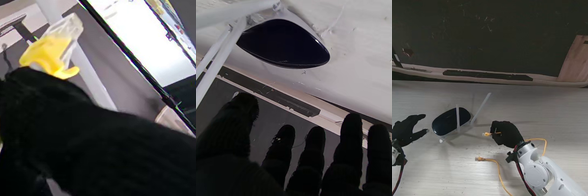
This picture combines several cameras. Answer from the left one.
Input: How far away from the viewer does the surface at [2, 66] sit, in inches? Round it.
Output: 30
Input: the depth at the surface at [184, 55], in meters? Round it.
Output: 1.82
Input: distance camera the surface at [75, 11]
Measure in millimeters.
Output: 1093
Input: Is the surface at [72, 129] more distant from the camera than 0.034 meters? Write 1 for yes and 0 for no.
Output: 1
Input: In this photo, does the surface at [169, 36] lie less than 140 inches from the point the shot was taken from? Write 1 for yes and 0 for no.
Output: 1
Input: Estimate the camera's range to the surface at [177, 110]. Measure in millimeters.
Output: 1252
